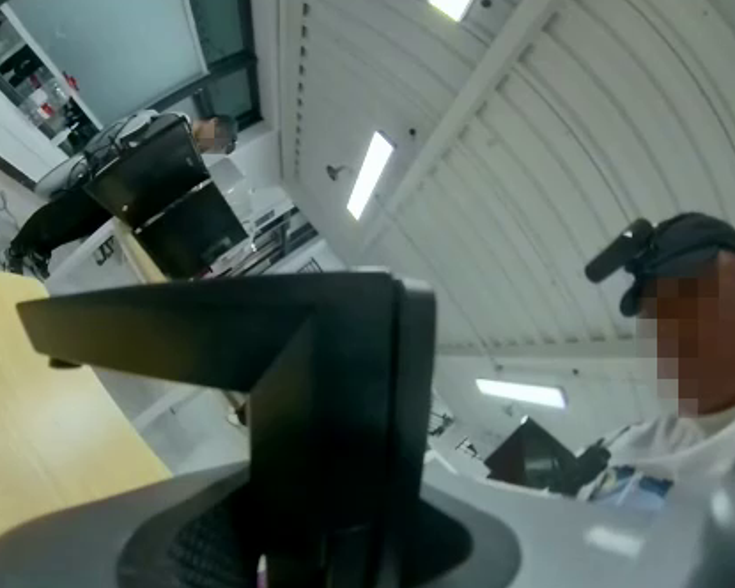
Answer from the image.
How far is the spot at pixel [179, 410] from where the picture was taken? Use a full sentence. In camera coordinates, the spot at pixel [179, 410] has a depth of 1557 millimetres.
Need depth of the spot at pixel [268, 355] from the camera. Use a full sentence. The z-distance from the camera to the spot at pixel [268, 355] is 66 millimetres.
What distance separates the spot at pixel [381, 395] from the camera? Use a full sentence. In this image, the depth of the spot at pixel [381, 395] is roughly 66 millimetres.
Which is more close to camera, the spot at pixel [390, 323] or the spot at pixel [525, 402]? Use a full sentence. The spot at pixel [390, 323] and the spot at pixel [525, 402] differ in depth, and the closer of them is the spot at pixel [390, 323].
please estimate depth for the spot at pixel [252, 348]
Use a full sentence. The spot at pixel [252, 348] sits 66 millimetres from the camera.
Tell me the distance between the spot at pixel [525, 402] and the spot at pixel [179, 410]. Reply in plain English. Straight-line distance, the spot at pixel [525, 402] to the spot at pixel [179, 410]: 3300 millimetres.
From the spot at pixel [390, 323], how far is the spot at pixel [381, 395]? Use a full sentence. The distance separating the spot at pixel [390, 323] and the spot at pixel [381, 395] is roughly 19 millimetres.
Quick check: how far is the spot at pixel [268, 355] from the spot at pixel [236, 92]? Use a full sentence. The distance separating the spot at pixel [268, 355] and the spot at pixel [236, 92] is roughly 3761 millimetres.
